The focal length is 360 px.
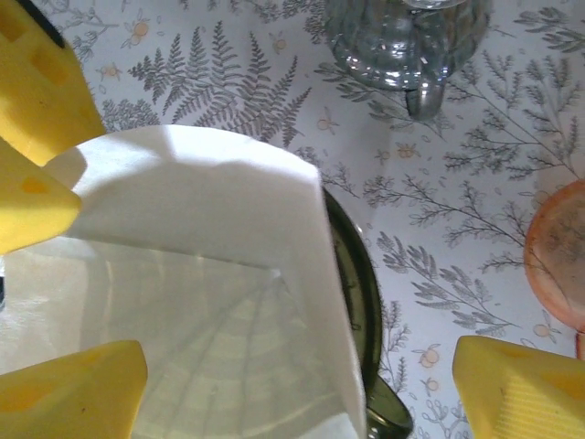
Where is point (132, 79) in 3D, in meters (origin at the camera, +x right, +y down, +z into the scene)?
(-0.140, -0.120, 0.303)

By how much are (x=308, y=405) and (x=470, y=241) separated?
0.641ft

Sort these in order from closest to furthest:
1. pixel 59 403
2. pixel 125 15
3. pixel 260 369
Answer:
pixel 59 403 < pixel 260 369 < pixel 125 15

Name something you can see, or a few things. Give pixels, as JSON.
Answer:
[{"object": "glass pitcher", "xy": [402, 36]}]

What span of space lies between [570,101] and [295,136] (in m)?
0.190

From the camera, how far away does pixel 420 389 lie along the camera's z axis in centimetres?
25.2

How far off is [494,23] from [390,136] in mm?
106

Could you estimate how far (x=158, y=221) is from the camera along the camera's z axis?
0.113 meters

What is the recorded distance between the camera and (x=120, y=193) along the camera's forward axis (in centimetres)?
10.1

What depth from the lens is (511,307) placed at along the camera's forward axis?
0.794ft

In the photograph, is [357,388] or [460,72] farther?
[460,72]

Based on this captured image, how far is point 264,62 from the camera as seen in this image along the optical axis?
281 millimetres

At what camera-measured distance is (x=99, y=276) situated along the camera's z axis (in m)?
0.112

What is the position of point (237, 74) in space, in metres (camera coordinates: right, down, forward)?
(-0.046, -0.116, 0.285)

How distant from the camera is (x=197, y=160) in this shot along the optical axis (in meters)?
0.093

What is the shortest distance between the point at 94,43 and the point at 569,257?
0.408m

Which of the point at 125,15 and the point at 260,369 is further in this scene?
the point at 125,15

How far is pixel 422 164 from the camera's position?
256 mm
